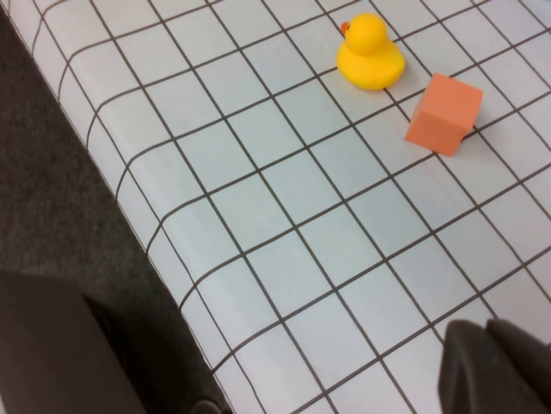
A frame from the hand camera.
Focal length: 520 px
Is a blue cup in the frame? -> Nope.
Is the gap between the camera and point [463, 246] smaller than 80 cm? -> Yep.
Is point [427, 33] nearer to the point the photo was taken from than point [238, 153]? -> Nope.
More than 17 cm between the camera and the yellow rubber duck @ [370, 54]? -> Yep.
